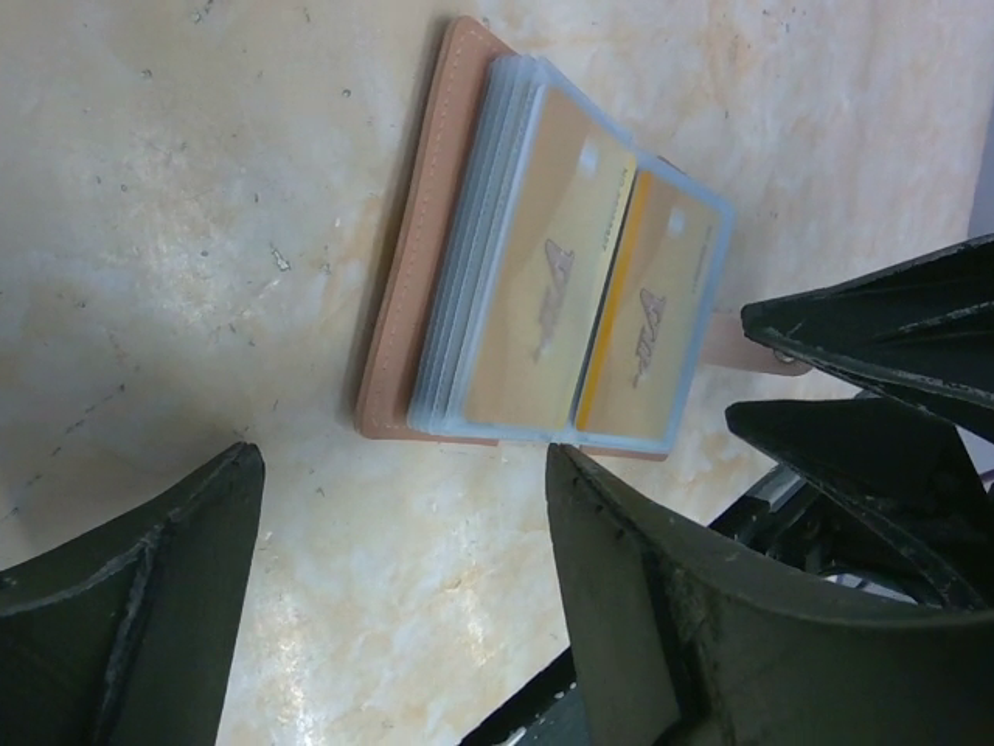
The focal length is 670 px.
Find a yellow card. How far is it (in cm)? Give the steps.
Location: (538, 325)
Edge pixels: (511, 425), (592, 118)
Apparent size = √((592 − 511)² + (425 − 118)²) = 318 px
Physical size ≈ 8.6 cm
Distance = focal length × physical size ÷ apparent size = 670 × 8.6 ÷ 318 = 18.1 cm
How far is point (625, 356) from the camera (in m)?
0.224
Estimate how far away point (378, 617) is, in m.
0.192
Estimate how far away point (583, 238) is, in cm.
19.0
